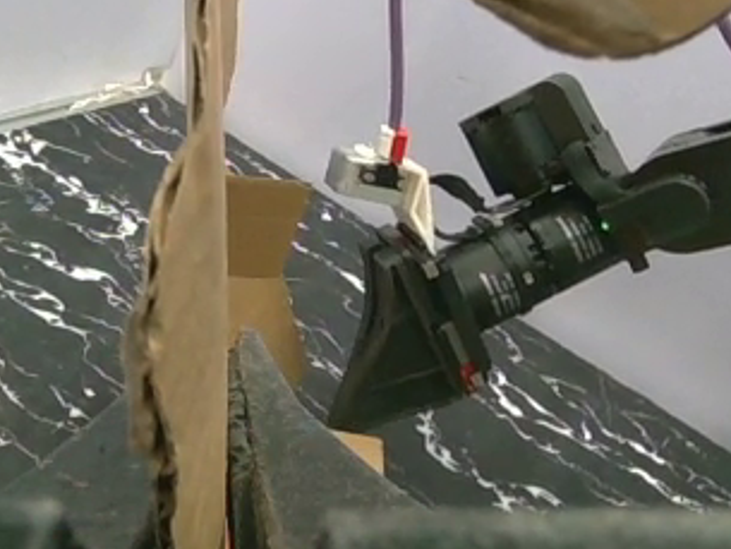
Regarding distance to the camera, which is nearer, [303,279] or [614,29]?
[614,29]

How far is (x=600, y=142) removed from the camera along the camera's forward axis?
557 millimetres

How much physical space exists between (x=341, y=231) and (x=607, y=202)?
0.36m

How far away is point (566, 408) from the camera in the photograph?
77.6 centimetres

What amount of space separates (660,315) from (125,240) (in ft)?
1.56

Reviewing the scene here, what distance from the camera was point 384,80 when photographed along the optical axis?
909 mm

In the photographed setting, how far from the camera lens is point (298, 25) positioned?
3.054 ft

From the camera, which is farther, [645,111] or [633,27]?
[645,111]

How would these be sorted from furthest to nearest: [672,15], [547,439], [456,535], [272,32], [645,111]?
1. [272,32]
2. [645,111]
3. [547,439]
4. [672,15]
5. [456,535]

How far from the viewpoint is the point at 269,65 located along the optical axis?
37.69 inches

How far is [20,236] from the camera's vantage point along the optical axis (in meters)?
0.65

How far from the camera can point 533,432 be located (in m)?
0.72

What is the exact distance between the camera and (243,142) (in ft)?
3.10

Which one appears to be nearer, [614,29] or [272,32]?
[614,29]

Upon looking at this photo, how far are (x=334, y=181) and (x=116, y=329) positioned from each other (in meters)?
0.18

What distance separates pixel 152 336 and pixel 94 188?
702mm

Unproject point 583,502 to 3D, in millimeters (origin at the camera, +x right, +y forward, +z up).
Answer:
(147, 682, -156)

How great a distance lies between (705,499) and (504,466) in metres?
0.18

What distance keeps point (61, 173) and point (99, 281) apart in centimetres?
14.3

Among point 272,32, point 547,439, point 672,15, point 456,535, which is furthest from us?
point 272,32

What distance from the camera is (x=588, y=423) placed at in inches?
30.44

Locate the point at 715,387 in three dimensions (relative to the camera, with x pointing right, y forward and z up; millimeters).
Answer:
(300, 871, -97)

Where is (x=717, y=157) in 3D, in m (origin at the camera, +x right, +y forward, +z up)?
(0.179, 0.510, 0.061)
